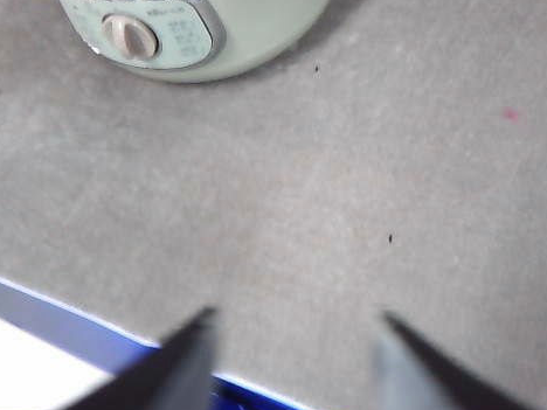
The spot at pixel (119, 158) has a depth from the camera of 44.6 centimeters.
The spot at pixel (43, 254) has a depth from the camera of 42.3 centimeters.
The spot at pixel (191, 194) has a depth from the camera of 41.9 centimeters.
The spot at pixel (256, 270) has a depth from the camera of 38.1 centimeters.
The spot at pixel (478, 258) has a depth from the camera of 34.9 centimeters.
